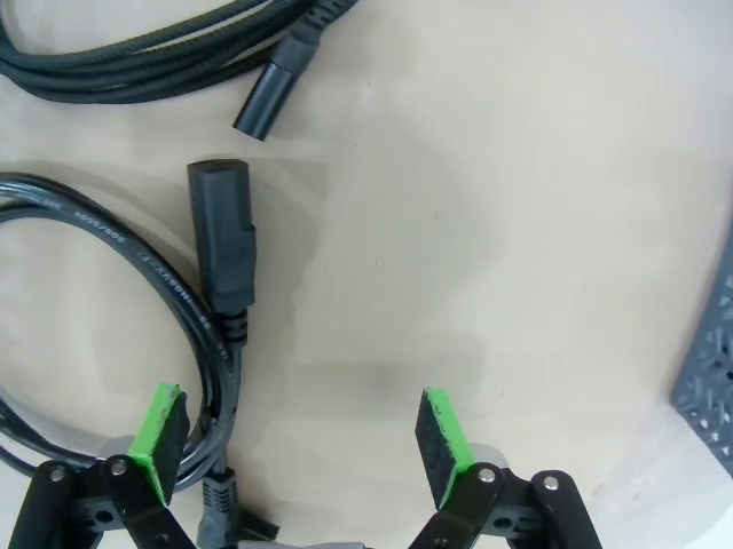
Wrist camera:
viewer distance to the block connector at <223, 245> ... 4.5 in
excess range of the surface at <604, 458> relative to the surface at <278, 96> ... 4.2 in
depth to the surface at <238, 398> ... 5.6 in
the surface at <357, 437> z-depth ... 6.7 in
further back: the surface at <691, 490> or the surface at <223, 429> ... the surface at <691, 490>
the surface at <407, 299> observed depth ... 5.9 in
